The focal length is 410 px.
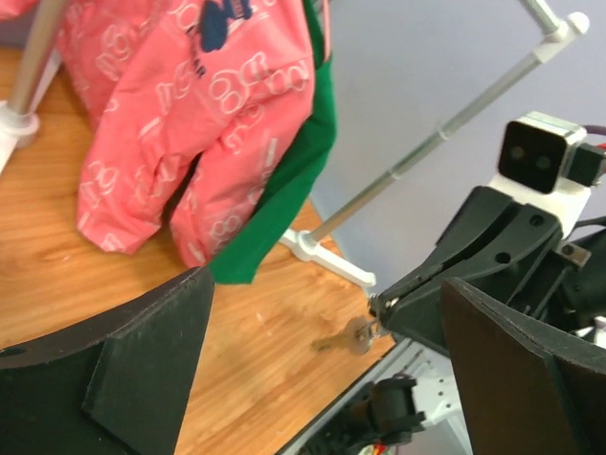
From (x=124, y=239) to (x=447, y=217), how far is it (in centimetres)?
59.5

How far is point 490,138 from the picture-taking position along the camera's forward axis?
748 millimetres

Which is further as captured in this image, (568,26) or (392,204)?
(392,204)

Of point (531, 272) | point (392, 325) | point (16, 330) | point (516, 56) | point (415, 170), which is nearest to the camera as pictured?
point (392, 325)

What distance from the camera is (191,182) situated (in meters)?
0.480

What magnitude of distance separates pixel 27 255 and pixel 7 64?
31.2cm

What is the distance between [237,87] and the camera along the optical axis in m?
0.391

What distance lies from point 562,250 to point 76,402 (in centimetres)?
25.1

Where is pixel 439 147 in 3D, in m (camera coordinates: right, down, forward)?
(0.273, -0.158, 0.810)

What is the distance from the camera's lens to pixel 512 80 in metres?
0.534

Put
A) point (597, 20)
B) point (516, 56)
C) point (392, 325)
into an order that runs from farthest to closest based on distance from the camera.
1. point (516, 56)
2. point (597, 20)
3. point (392, 325)

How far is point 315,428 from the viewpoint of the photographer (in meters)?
0.630

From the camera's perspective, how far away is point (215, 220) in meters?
0.499

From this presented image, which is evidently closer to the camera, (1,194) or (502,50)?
(1,194)

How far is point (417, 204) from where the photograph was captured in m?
0.859

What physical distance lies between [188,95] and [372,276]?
58.9cm

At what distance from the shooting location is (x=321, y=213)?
1.016m

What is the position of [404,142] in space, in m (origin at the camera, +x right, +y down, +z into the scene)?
(0.212, -0.178, 0.853)

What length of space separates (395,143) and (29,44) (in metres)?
0.634

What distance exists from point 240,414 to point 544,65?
2.408 ft

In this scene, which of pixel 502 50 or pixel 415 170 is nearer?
pixel 502 50

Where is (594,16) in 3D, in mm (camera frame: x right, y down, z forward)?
(462, -334, 624)

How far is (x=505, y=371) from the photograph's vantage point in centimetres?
9.1
